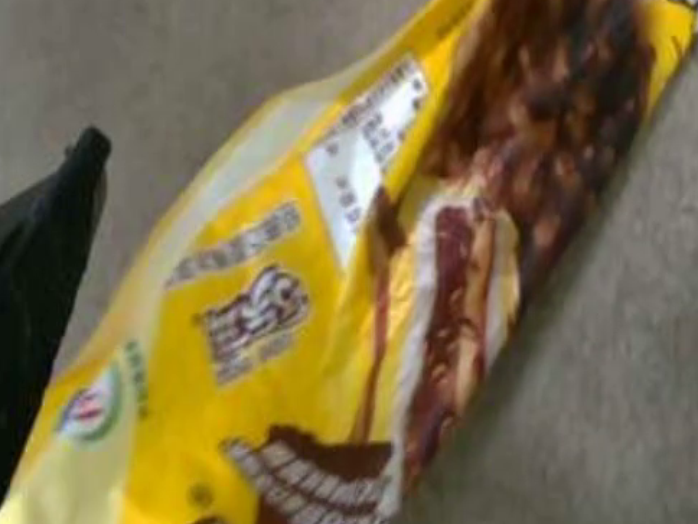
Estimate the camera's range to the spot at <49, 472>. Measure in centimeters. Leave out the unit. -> 13
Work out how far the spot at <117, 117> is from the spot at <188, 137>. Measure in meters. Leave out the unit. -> 0.02
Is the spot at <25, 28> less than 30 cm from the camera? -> Yes.
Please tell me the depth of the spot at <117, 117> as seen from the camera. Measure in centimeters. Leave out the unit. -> 16
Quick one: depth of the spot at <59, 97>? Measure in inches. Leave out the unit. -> 6
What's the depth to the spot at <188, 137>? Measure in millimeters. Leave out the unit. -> 155
